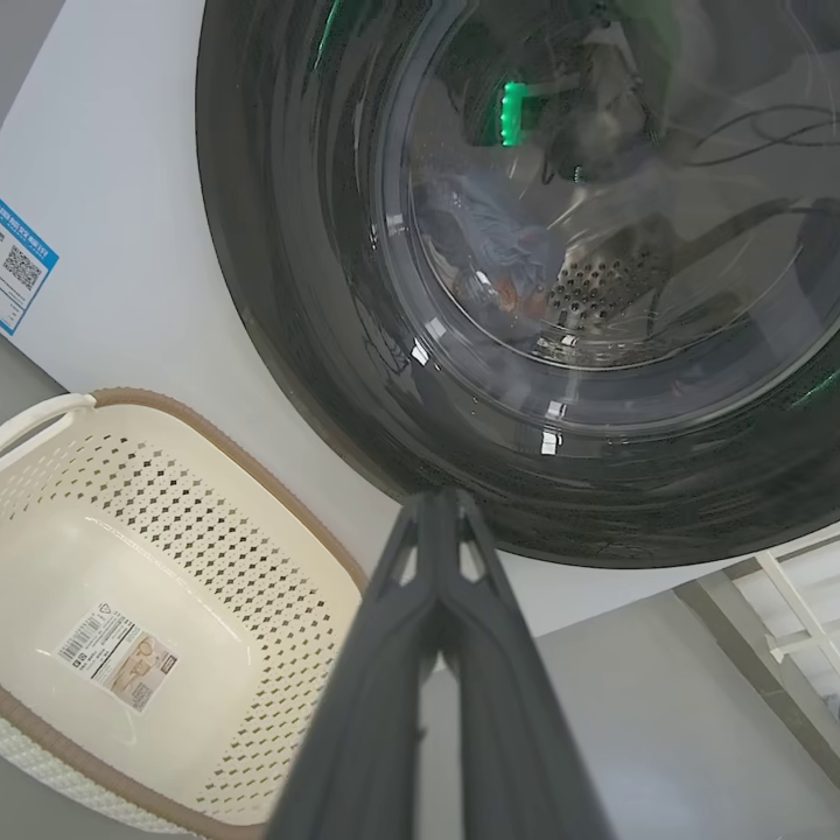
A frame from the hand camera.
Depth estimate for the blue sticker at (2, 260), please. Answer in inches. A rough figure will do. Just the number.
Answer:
16
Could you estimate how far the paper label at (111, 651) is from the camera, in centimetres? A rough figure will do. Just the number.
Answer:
40
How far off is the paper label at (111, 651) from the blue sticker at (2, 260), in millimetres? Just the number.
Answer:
291
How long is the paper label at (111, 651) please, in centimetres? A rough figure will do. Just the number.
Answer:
7
